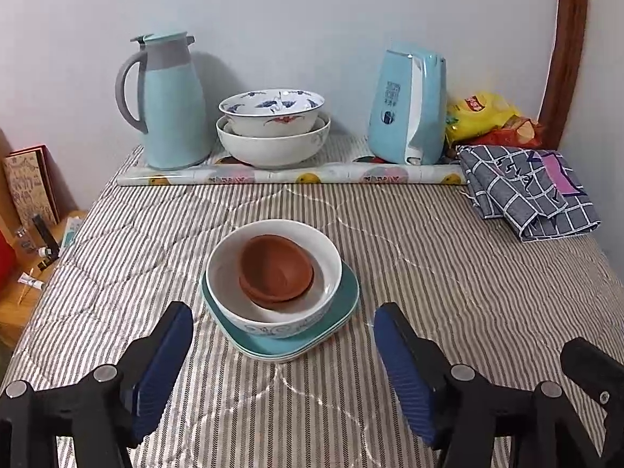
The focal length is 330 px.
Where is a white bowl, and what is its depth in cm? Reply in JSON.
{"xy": [254, 322], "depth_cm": 25.3}
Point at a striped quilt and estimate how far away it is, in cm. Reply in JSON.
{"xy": [305, 448], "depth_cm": 23.0}
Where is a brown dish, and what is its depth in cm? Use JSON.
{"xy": [275, 272], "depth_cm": 31.8}
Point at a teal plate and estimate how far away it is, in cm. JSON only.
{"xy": [269, 349], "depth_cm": 27.0}
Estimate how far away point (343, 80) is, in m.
0.604
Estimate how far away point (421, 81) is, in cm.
44.6
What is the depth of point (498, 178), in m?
0.424
